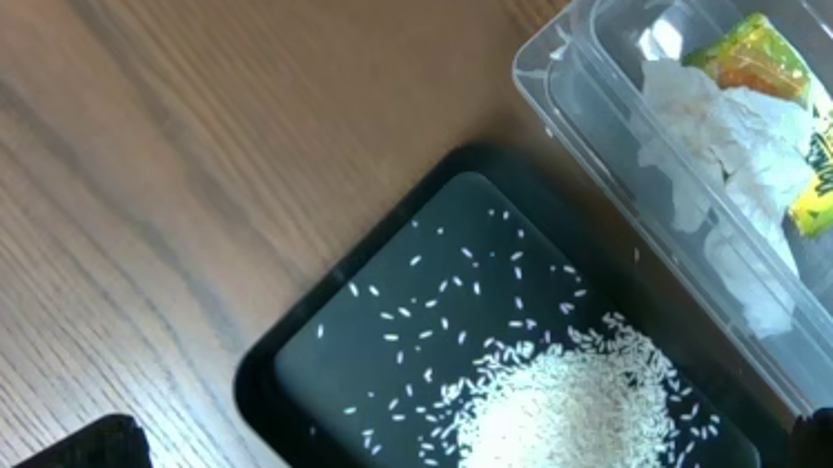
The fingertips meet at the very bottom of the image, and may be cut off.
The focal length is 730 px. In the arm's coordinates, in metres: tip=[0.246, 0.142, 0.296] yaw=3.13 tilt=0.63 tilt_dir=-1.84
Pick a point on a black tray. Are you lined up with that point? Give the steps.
Black tray: pixel (315, 375)
Going straight down, the gripper lands at: (361, 339)
Gap right in the image ≈ -0.025 m
Gap up in the image ≈ -0.019 m
Image right, in the arm's axes = (cos(yaw), sin(yaw)) = (cos(3.13), sin(3.13)) = (-1.000, 0.012)
Image up, in the arm's axes = (-sin(yaw), cos(yaw)) = (-0.012, -1.000)
Move = gap right × image right + gap up × image up = -0.025 × (-1.000, 0.012) + (-0.019) × (-0.012, -1.000) = (0.025, 0.019) m
New position = tip + move = (0.246, 0.142) + (0.025, 0.019) = (0.271, 0.161) m
Length of the move = √(0.025² + 0.019²) = 0.031 m
Lined up (within 0.02 m)? 0.031 ≥ 0.02, so no
